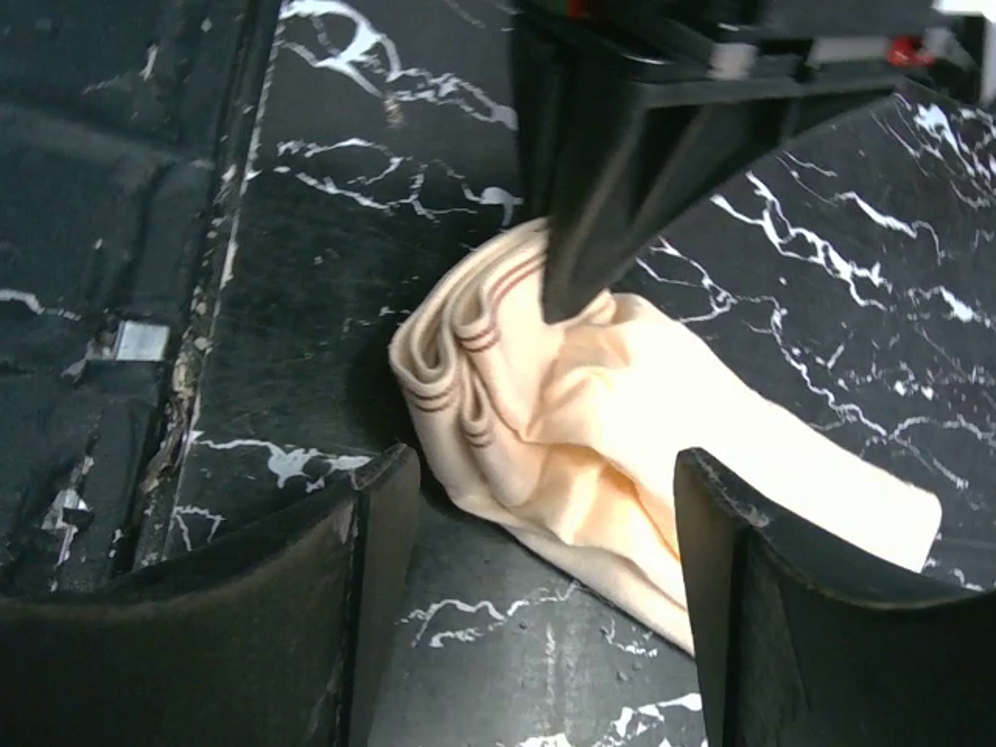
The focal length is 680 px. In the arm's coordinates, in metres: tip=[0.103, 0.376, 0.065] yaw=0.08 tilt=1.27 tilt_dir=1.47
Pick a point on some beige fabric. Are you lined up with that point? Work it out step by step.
Beige fabric: at (561, 408)
Where the gripper would land, going straight down: (481, 486)
Offset right in the image ≈ 0.018 m
Offset up in the image ≈ 0.021 m
Image right, in the arm's axes = (cos(yaw), sin(yaw)) = (cos(0.08), sin(0.08)) = (0.997, 0.080)
Image up, in the arm's axes = (-sin(yaw), cos(yaw)) = (-0.080, 0.997)
Move = offset right · image right + offset up · image up = 0.018 · (0.997, 0.080) + 0.021 · (-0.080, 0.997) = (0.016, 0.022) m
Target = tip + move = (0.103, 0.376) + (0.016, 0.022) = (0.119, 0.398) m
Length of the move = √(0.016² + 0.022²) = 0.027 m
Lined up (within 0.02 m)? 0.027 ≥ 0.02, so no
